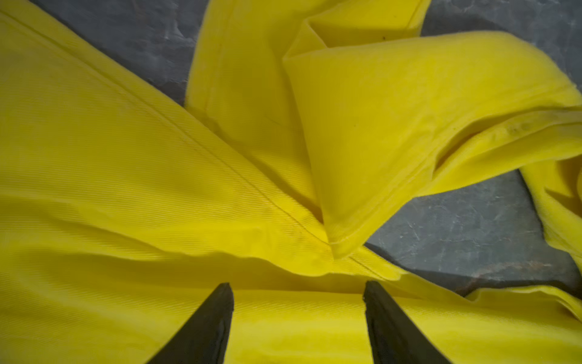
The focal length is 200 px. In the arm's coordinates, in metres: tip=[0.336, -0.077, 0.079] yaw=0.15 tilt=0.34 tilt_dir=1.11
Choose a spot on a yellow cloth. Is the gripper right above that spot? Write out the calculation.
Yellow cloth: at (277, 170)
Going straight down, the gripper lands at: (277, 236)
Offset right in the image ≈ 0.001 m
Offset up in the image ≈ 0.046 m
Image right, in the arm's axes = (cos(yaw), sin(yaw)) = (cos(0.15), sin(0.15)) = (0.989, 0.149)
Image up, in the arm's axes = (-sin(yaw), cos(yaw)) = (-0.149, 0.989)
Move = offset right × image right + offset up × image up = 0.001 × (0.989, 0.149) + 0.046 × (-0.149, 0.989) = (-0.006, 0.046) m
Target = tip + move = (0.336, -0.077) + (-0.006, 0.046) = (0.330, -0.031) m
Distance to move = √((-0.006)² + 0.046²) = 0.046 m
Lined up (within 0.02 m)? 0.046 ≥ 0.02, so no
